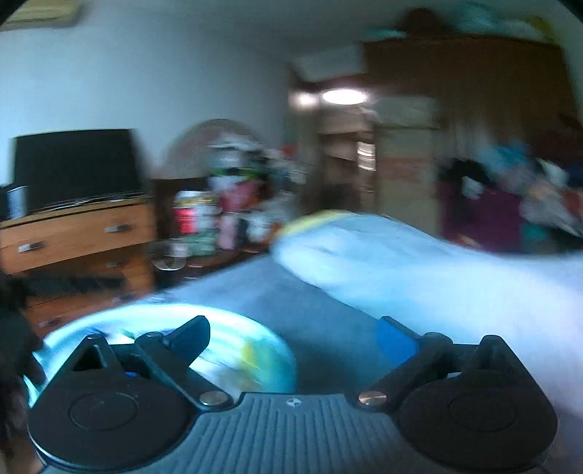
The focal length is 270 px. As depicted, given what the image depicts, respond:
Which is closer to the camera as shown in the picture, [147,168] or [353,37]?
[147,168]

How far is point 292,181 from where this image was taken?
2.47 meters

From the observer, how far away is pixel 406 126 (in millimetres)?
1588

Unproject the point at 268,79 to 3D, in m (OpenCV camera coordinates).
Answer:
(-0.268, -1.850, 2.457)

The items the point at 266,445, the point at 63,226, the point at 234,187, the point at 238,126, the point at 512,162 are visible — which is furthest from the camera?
the point at 238,126

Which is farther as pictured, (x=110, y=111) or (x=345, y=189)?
(x=345, y=189)

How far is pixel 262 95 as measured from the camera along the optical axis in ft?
7.99

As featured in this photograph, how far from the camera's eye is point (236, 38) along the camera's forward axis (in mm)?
2045

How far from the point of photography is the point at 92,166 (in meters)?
1.24

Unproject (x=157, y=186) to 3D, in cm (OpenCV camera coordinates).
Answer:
(-95.4, -46.8, 168.7)

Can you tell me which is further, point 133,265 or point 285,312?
point 133,265

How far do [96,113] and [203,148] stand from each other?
931mm

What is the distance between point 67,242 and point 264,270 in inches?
36.57

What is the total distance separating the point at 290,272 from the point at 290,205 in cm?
141.4

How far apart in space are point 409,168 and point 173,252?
161.3 centimetres

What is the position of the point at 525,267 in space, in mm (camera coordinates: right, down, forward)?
(486, 29, 414)

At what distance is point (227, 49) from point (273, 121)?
92.6 cm

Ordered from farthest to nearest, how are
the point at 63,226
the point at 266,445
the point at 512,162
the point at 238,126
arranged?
1. the point at 238,126
2. the point at 512,162
3. the point at 63,226
4. the point at 266,445

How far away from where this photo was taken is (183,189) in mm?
1859

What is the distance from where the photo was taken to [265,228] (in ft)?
6.66

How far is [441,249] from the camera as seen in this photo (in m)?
0.79

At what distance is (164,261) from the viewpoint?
149.7 centimetres

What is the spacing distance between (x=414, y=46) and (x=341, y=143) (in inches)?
59.42
